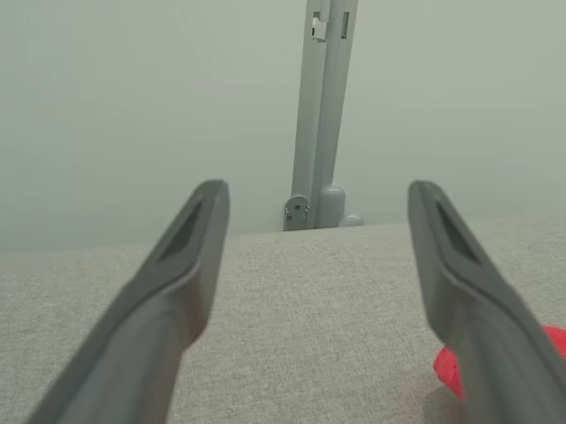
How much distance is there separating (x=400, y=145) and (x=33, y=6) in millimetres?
513

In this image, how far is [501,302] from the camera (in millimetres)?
78

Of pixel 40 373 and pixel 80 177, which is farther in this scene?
pixel 80 177

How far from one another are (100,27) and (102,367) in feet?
1.86

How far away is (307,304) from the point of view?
338mm

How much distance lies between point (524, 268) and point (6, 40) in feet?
1.87

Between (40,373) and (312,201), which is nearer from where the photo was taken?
(40,373)

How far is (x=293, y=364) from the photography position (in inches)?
11.43

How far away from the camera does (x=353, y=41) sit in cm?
63.8

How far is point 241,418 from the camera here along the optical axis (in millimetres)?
260

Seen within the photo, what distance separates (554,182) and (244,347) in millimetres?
747

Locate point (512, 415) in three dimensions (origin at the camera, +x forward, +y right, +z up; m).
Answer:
(0.067, 0.031, -0.027)

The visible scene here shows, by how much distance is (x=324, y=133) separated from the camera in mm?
698

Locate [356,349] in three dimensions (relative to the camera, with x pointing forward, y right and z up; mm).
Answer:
(302, 45, -82)

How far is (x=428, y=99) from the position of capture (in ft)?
2.31

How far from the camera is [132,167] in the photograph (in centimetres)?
64.9

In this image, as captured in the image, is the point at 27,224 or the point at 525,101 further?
the point at 525,101
